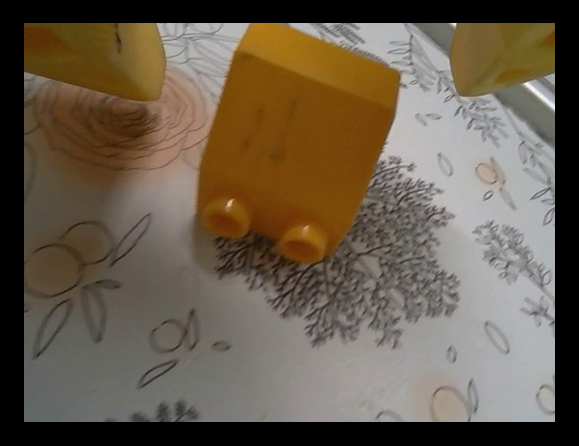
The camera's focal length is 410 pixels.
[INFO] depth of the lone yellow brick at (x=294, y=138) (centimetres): 8
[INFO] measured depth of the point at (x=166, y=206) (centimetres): 9
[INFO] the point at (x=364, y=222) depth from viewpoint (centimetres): 10
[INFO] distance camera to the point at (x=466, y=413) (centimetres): 8
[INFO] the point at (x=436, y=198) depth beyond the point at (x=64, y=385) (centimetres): 4
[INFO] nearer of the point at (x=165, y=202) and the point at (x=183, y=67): point at (x=165, y=202)
